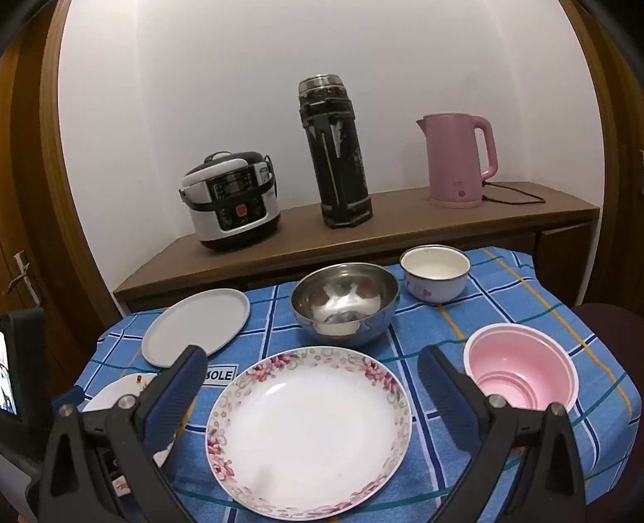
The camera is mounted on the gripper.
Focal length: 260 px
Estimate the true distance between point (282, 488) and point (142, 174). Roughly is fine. About 90 cm apart.
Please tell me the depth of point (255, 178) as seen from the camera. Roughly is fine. 51 cm or so.
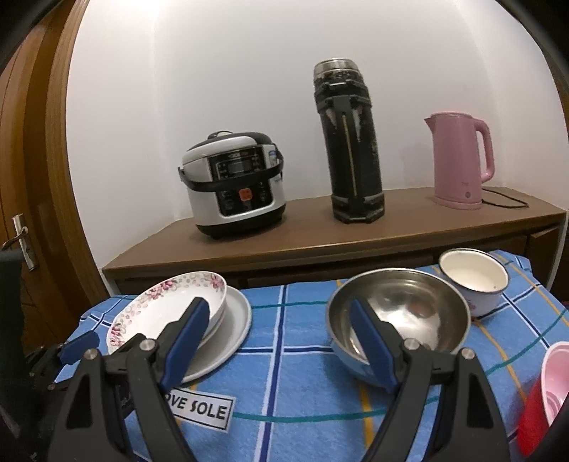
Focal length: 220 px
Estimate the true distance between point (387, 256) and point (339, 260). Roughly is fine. About 8 cm apart.
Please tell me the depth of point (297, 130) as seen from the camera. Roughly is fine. 63 cm or so.
